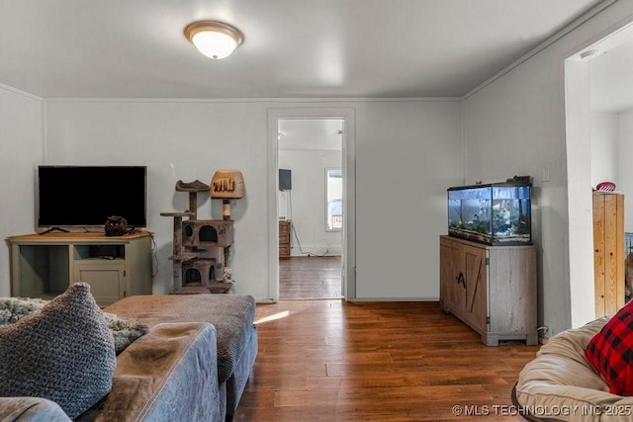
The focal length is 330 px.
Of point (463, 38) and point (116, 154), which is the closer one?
point (463, 38)

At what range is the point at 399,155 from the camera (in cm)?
370

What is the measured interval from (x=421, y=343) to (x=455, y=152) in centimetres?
220

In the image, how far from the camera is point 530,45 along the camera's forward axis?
2475 millimetres

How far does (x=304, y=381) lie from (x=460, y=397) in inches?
35.6

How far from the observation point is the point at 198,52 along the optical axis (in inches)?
99.6

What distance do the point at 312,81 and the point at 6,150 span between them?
304cm

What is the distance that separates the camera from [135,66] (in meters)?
2.77

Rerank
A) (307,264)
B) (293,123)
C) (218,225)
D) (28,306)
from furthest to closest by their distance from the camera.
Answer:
1. (307,264)
2. (293,123)
3. (218,225)
4. (28,306)

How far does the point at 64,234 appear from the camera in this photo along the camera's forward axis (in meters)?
3.30

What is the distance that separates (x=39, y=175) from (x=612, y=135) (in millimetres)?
6770

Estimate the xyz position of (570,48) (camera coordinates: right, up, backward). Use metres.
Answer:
(1.72, 1.10, -2.21)

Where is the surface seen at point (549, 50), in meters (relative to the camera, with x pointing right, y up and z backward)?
(1.71, 1.18, -2.39)

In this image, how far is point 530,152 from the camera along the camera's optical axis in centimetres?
264

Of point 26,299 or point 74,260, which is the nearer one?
point 26,299

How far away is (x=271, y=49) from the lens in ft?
8.16

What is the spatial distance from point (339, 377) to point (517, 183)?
6.49 ft

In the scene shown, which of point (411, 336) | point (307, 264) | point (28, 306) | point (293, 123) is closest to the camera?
point (28, 306)

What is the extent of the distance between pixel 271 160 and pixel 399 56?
169 cm

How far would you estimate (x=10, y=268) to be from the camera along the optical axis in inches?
123

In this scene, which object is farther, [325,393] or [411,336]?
[411,336]

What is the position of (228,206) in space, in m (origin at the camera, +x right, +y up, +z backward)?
(-0.94, 0.05, -3.51)

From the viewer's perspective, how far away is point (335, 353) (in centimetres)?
238
